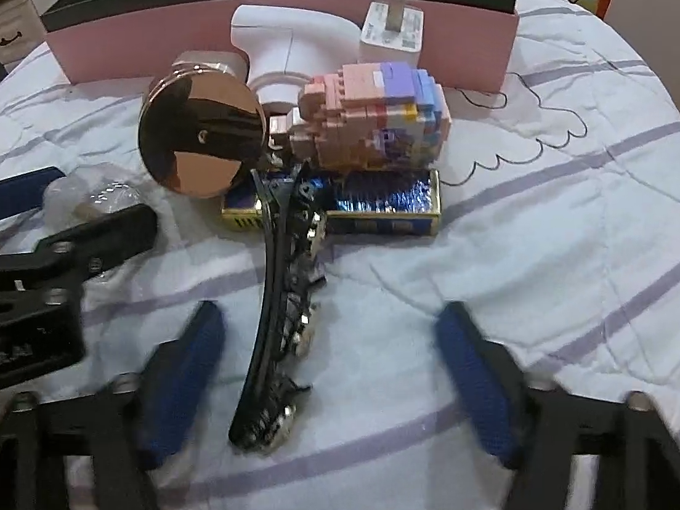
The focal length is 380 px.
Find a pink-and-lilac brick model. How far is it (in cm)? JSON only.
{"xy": [382, 116], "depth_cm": 11.5}
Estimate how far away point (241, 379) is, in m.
0.11
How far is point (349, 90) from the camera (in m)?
0.11
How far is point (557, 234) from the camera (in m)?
0.13
